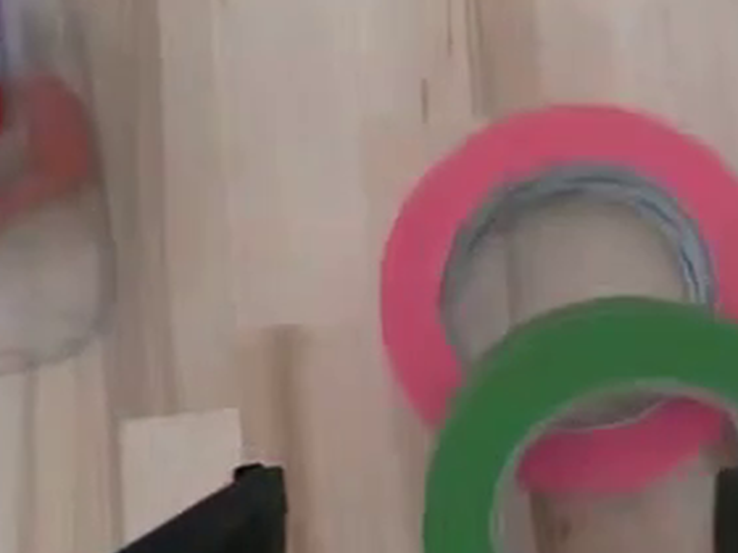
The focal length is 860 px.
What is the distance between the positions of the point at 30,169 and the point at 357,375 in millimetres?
126

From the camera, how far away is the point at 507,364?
22.1 cm

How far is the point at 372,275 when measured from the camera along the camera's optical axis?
290 millimetres

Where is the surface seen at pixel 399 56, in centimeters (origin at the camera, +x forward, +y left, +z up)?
(30.4, -1.1, 7.5)

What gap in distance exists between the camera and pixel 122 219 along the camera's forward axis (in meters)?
0.306

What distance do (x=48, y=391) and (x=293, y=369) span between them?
0.085 metres

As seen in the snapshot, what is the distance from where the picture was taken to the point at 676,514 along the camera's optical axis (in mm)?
261

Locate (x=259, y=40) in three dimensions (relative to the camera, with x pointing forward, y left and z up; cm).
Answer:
(31.2, 3.7, 8.2)

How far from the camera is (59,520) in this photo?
0.945ft

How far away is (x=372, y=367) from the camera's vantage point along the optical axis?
284 millimetres

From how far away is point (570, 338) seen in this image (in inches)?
8.63

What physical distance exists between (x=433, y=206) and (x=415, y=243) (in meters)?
0.013

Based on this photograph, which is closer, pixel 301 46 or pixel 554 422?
pixel 554 422

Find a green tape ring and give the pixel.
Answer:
(639, 501)

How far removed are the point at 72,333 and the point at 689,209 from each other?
0.680 ft

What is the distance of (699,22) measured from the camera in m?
0.292

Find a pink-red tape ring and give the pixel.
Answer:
(578, 277)
